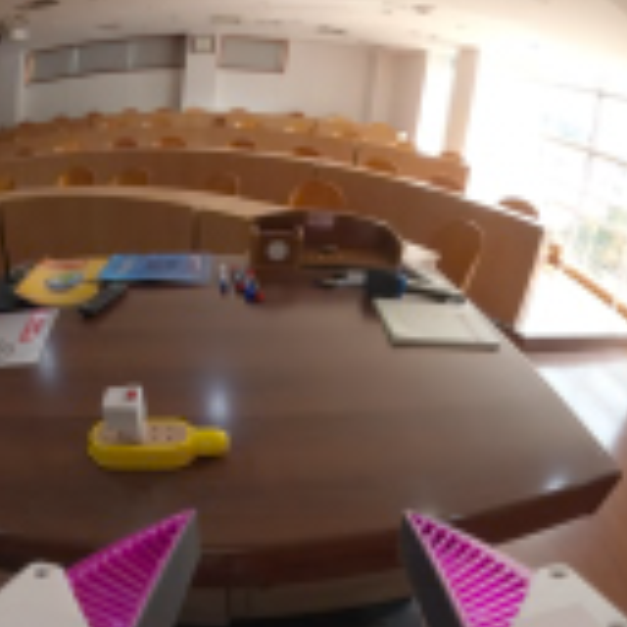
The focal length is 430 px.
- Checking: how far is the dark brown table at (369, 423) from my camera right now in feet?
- Around 2.0 feet
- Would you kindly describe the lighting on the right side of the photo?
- It is very bright and overexposed, with strong daylight coming through the large windows.
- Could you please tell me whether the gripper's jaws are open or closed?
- They are open.
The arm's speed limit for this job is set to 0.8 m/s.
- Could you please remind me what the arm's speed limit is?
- The arm's speed limit for this job is 0.8 m/s.
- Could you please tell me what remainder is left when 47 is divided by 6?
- The remainder is 5, since 6 times 7 is 42.
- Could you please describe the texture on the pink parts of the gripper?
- The pink parts have a ribbed look, with a row of slanted lines running across them.
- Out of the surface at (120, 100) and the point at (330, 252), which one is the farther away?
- The surface at (120, 100)
